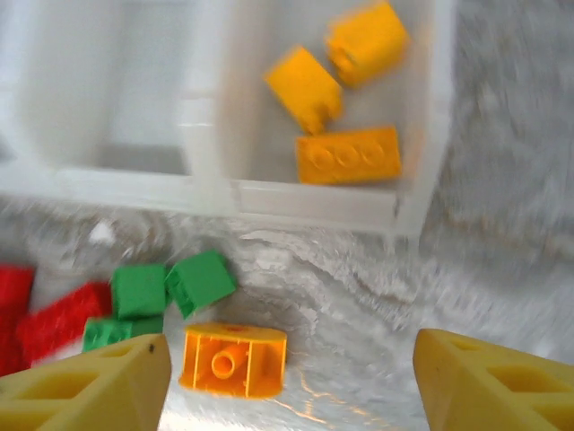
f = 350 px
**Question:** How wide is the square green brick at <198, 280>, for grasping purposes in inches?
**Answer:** My estimate is 1.7 inches.

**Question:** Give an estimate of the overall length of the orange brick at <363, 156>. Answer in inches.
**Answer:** Around 2.5 inches long.

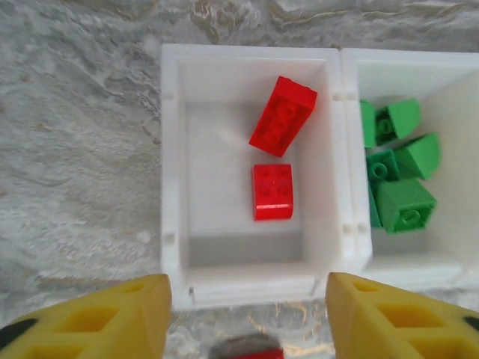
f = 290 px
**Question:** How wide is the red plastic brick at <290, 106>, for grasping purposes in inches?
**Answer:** My estimate is 1.2 inches.

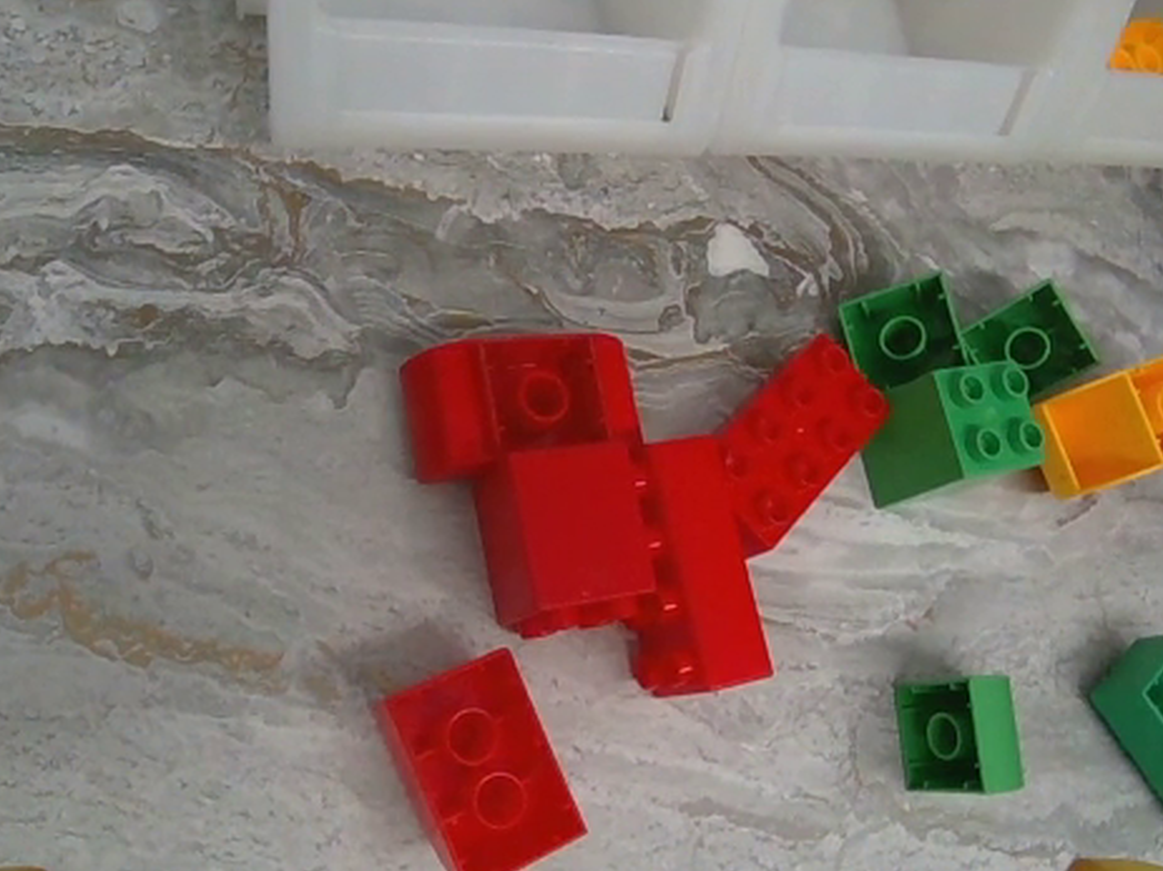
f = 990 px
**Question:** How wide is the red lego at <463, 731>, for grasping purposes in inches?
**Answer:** My estimate is 1.3 inches.

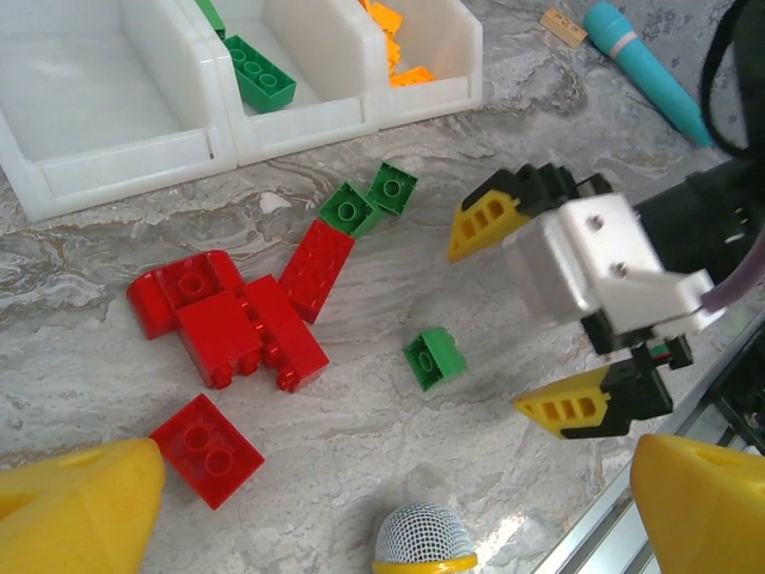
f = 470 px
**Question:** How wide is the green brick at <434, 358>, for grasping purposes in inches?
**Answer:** My estimate is 1.3 inches.

